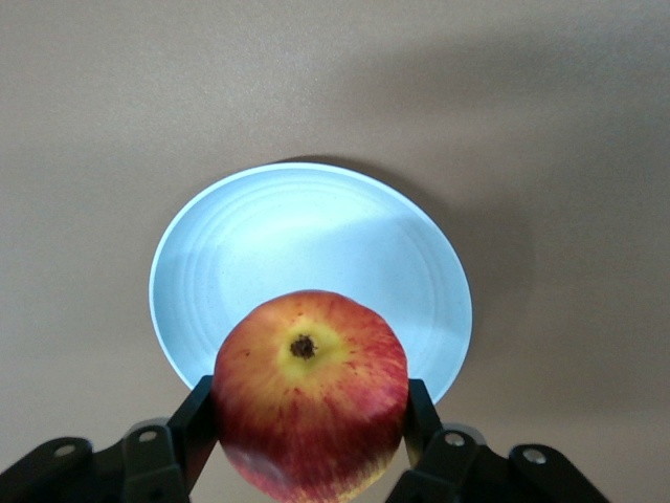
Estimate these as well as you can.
(1) Need depth of the spot at pixel (644, 138) from the camera.
Solution: around 0.214 metres
(2) Roughly how far is the spot at pixel (345, 237) from the light blue plate seen at (314, 235) in the actual scene?
Solution: around 0.019 metres
(3) From the camera's point of view, which is nearer: the red-and-yellow apple or the spot at pixel (172, 233)?
Solution: the red-and-yellow apple
(4) Is the separation between the spot at pixel (102, 370) and the camera under 0.7 metres? (yes/no)
Solution: yes
